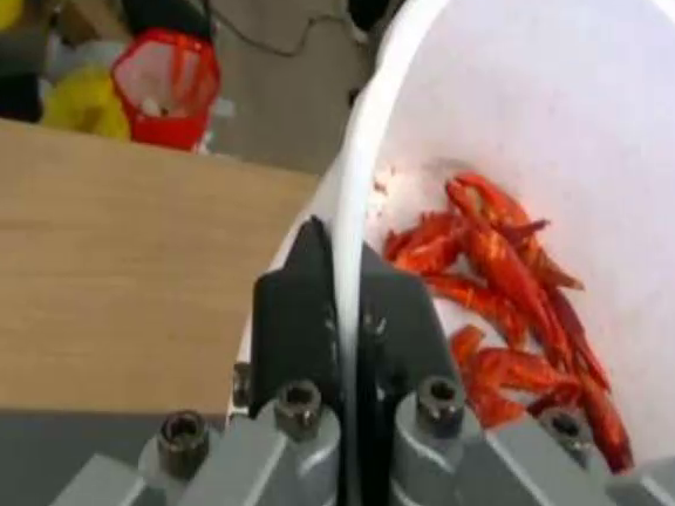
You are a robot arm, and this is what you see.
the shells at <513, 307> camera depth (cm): 22.2
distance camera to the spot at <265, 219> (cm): 71.5
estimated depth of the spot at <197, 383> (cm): 56.4
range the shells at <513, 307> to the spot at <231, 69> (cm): 209.1
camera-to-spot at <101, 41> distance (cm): 167.2
